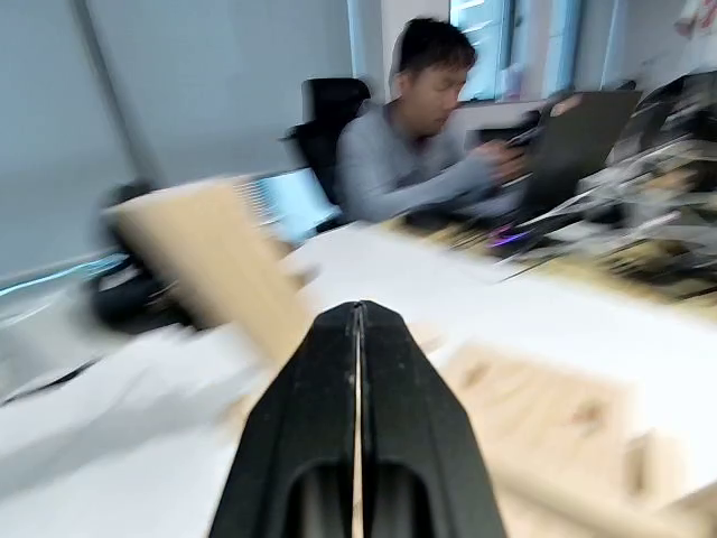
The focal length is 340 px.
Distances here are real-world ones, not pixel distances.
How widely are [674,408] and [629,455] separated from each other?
3.11 inches

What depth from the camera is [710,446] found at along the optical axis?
24.5 centimetres

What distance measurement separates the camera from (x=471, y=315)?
1.433 ft

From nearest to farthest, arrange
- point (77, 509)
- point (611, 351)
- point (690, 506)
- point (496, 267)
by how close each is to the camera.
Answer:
1. point (690, 506)
2. point (77, 509)
3. point (611, 351)
4. point (496, 267)

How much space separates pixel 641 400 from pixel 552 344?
0.090 meters

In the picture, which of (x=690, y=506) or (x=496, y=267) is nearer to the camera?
(x=690, y=506)

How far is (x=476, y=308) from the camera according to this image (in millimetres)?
449

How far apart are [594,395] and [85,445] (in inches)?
18.36

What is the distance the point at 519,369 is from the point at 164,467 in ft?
1.098

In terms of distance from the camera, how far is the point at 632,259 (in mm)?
516

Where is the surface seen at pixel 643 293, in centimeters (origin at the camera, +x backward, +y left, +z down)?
(-45.5, -38.2, 0.6)

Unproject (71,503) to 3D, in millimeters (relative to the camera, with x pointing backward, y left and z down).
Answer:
(-261, 224, 168)

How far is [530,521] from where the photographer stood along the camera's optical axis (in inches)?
8.35

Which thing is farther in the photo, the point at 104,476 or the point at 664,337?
the point at 664,337

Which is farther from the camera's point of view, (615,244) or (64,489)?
(615,244)

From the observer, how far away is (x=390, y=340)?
0.243ft

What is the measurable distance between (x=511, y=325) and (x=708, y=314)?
237 millimetres

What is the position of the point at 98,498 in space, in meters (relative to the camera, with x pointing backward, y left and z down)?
(-0.264, 0.204, 0.165)

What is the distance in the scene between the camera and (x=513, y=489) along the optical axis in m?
0.232

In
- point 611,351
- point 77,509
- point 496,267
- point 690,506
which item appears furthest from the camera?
point 496,267

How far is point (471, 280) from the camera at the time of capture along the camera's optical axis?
514mm

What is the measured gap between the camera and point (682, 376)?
31.8 centimetres

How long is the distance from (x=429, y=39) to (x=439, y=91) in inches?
4.49
